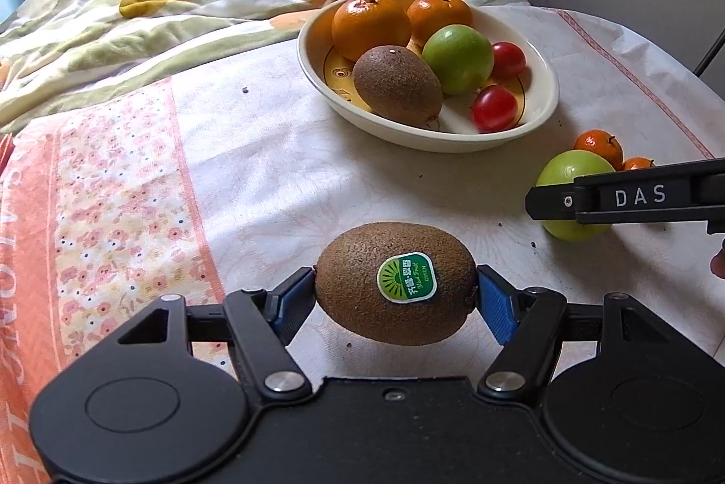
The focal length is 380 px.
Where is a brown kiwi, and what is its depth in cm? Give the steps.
Location: (346, 283)
Edge pixels: (316, 276), (475, 290)
Apparent size = sqrt((475 - 316)**2 + (290 - 276)**2) = 160 px
Real size ~ 5.8 cm
Depth = focal length * real size / apparent size = 380 * 5.8 / 160 = 13.8 cm
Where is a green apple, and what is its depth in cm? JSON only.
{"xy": [457, 52], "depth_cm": 24.7}
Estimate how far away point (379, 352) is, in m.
0.17
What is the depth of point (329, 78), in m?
0.27
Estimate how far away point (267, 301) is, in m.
0.11
